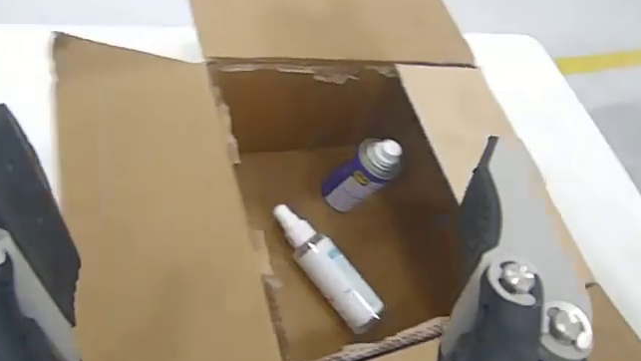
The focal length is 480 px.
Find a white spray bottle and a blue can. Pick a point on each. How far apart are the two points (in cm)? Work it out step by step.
White spray bottle: pixel (329, 268), depth ~ 44.8 cm
Blue can: pixel (361, 174), depth ~ 45.6 cm
Gap across the image ~ 9.4 cm
Depth gap = 45.6 - 44.8 = 0.8 cm
Distance = sqrt(gap across the image**2 + depth gap**2) = sqrt(9.4**2 + 0.8**2) = 9.4 cm
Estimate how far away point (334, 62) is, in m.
0.429
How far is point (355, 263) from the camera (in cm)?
50.1
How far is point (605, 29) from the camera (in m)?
2.426
